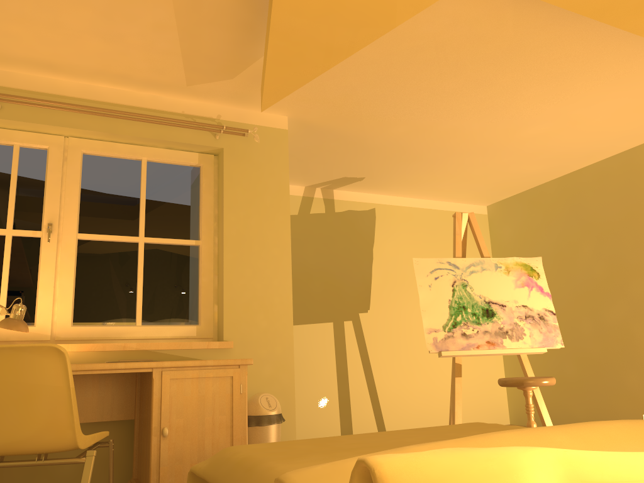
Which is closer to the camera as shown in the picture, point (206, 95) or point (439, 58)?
point (439, 58)

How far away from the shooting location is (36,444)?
1.96 meters

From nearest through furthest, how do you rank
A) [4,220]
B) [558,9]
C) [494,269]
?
[558,9] < [4,220] < [494,269]

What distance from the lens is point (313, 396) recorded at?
5.04 meters

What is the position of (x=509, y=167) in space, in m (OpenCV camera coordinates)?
(1.74, -0.68, 5.16)

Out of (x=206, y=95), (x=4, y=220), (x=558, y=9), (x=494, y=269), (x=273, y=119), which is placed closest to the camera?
(x=558, y=9)

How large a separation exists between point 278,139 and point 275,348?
1.42m

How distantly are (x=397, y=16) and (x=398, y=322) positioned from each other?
12.0ft

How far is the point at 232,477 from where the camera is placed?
1538 mm

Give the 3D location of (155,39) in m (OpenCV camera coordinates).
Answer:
(-0.88, -1.08, 2.97)

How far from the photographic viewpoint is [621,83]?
3.65 m

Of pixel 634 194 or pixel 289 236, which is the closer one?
pixel 289 236

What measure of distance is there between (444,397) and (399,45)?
3753mm

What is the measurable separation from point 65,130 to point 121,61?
554 mm

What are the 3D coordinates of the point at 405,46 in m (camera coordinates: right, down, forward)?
(0.47, -1.09, 3.12)

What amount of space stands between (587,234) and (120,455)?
4312 millimetres

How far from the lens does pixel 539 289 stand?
167 inches

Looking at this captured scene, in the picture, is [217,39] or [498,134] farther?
[498,134]

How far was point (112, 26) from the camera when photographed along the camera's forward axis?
112 inches

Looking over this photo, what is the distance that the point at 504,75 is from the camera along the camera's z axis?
11.5 feet

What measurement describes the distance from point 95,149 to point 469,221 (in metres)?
2.80

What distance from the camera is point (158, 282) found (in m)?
3.47

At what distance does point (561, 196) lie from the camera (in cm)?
545
